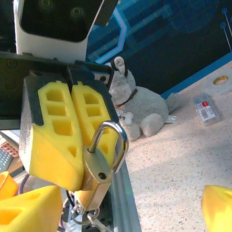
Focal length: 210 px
Need depth of the padlock at (95, 173) from the camera. (in cm) Tell me briefly. Answer: Maybe 9.7 centimeters.
what sideways move puts the gripper in line with the padlock at (95, 173)? (in cm) Tell me briefly. Answer: I'd say 1.7 centimeters to the left.
